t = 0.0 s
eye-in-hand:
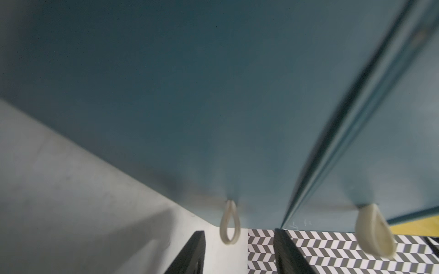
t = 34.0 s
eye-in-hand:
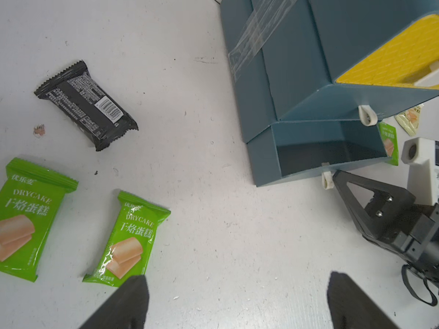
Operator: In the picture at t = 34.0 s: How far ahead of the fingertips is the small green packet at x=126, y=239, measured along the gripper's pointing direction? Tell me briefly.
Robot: Close to 10.1 centimetres.
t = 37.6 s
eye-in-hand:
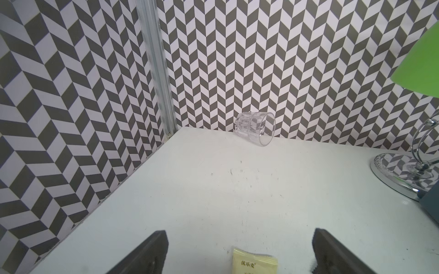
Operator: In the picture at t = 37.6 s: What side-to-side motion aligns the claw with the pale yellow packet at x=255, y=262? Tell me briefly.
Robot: Estimate: 4.0 centimetres right.
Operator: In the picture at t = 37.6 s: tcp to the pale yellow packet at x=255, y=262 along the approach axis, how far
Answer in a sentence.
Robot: I'd say 4.9 centimetres.
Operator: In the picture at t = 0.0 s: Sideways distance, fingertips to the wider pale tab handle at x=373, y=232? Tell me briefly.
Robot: Probably 7.7 centimetres right.
